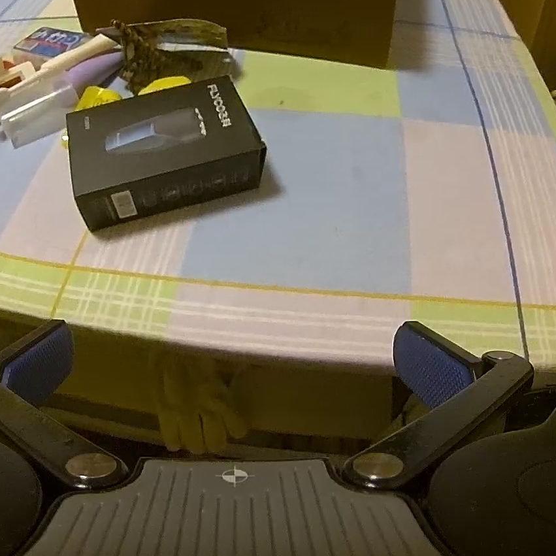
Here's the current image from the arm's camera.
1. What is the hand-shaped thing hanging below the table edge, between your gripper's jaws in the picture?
It looks like a pale yellowish glove with its fingers pointing down.
2. Need to know how long the black product box located at (164, 153) is before moving on.
About 0.128 meters
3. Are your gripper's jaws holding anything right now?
No, they're empty
4. From where this photo was taken, how far away is the black product box located at (164, 153)?
About 0.318 meters
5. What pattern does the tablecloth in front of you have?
Multicolored plaid checks
